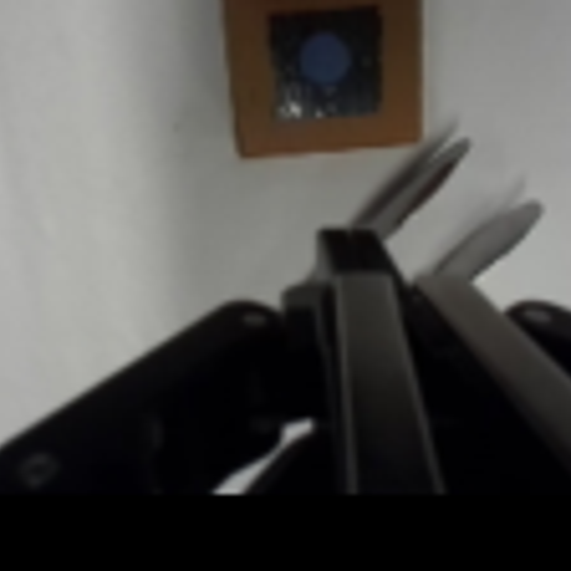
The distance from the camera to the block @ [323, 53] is 27.3 centimeters.
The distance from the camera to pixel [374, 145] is 29.6 centimeters.
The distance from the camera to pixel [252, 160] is 32.6 centimeters.
